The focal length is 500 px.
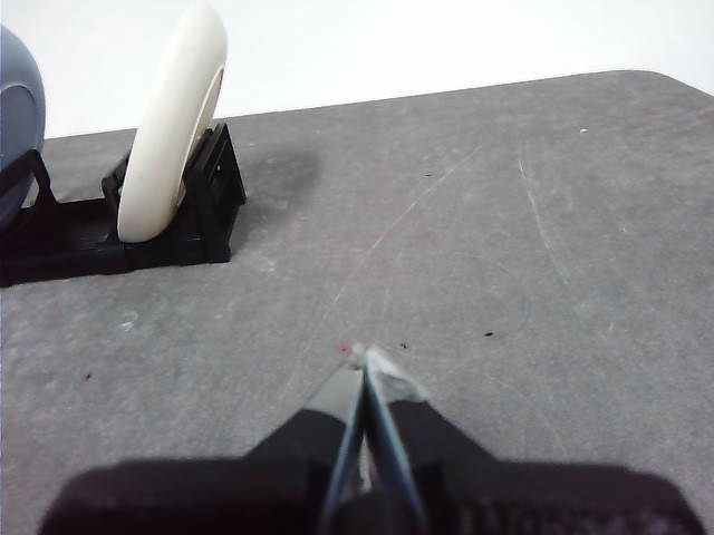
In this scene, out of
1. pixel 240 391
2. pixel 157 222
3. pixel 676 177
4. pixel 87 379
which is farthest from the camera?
pixel 676 177

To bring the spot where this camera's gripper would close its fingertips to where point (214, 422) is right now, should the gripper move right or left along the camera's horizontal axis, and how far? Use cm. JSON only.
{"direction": "left", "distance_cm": 8.1}

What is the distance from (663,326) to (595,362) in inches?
2.12

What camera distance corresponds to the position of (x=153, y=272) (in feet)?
1.321

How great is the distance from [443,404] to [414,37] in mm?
577

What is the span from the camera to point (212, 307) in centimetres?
35.6

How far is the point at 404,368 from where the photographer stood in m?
0.289

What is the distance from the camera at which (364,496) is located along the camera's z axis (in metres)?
0.145

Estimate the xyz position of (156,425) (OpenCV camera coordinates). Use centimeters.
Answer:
(-11.3, 8.6, 27.3)

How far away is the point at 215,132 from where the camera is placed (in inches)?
16.86

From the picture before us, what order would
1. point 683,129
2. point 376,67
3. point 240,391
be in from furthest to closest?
point 376,67 > point 683,129 > point 240,391

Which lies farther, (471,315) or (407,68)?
(407,68)

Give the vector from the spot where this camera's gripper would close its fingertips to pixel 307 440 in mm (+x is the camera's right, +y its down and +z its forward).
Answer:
(-10, 3, -50)

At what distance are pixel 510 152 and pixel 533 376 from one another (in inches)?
12.33

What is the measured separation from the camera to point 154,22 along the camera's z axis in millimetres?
665

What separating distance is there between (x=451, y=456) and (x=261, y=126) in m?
0.659

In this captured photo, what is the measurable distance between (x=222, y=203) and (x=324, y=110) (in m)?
0.342

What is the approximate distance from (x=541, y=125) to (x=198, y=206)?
397 millimetres

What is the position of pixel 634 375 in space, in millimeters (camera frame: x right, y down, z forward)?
(141, 58, 267)

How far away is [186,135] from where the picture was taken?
0.332 meters

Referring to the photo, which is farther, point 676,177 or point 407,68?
point 407,68

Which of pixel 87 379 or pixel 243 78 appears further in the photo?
pixel 243 78

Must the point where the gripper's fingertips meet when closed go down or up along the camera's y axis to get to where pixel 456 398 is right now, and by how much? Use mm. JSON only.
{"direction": "down", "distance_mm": 44}

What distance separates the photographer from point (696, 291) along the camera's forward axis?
1.033 ft

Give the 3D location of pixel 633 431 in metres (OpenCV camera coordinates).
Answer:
(0.126, 0.078, 0.239)

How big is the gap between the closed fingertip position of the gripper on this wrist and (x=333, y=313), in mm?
204

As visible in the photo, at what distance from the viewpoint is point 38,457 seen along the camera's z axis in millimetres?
262
